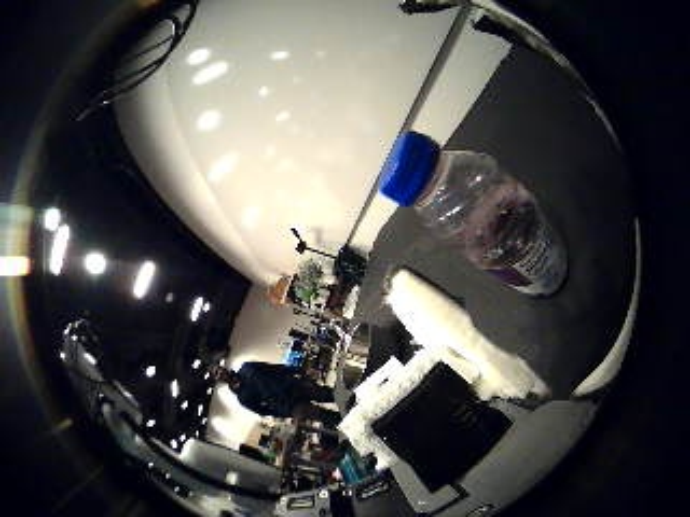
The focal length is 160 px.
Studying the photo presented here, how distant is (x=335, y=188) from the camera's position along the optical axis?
0.860 meters

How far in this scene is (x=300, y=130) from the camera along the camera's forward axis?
0.607 metres

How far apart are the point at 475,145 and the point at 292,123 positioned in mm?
688

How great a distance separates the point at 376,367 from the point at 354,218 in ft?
2.834

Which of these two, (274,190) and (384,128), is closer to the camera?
(384,128)

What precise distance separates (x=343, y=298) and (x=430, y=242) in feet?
4.434

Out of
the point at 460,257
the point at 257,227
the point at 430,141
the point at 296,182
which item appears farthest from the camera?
the point at 257,227

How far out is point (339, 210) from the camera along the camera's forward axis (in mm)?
1001

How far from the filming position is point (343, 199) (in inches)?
35.89

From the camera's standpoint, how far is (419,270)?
39.9 cm

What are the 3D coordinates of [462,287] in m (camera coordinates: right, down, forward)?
(0.194, 0.054, 0.235)

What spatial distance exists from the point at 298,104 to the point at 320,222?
78.6 centimetres

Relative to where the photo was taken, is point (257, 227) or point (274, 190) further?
point (257, 227)

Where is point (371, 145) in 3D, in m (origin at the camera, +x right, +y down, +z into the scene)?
(0.111, -0.436, 0.586)

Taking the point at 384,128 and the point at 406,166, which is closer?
the point at 406,166

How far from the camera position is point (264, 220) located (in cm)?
145.0

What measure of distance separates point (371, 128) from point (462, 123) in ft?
1.041

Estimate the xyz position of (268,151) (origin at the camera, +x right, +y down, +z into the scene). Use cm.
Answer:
(-40.5, -55.1, 75.5)

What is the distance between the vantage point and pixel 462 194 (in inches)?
2.54

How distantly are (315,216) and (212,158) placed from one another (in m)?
0.904

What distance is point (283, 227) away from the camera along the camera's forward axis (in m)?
1.432

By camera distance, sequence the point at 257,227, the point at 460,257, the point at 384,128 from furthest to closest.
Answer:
the point at 257,227
the point at 384,128
the point at 460,257

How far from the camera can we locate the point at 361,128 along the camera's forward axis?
1.749 feet
